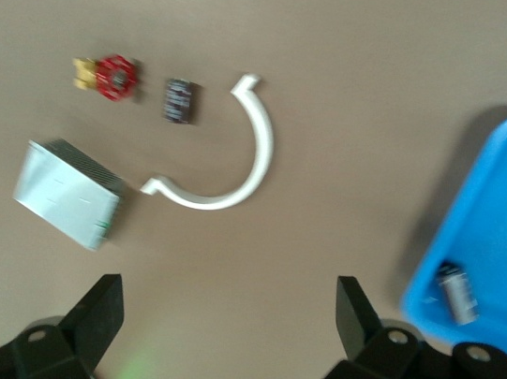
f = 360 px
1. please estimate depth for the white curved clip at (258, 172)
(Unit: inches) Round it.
I'd say 16 inches.
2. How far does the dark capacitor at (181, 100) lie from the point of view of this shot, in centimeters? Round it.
It's 40 centimeters away.
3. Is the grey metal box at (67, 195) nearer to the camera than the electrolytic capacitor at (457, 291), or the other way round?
It looks like the electrolytic capacitor is nearer.
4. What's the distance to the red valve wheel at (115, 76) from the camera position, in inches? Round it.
Close to 16 inches.
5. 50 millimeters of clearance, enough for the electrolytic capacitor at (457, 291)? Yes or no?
yes
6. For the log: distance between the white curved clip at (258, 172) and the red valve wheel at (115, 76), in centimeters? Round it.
roughly 19 centimeters
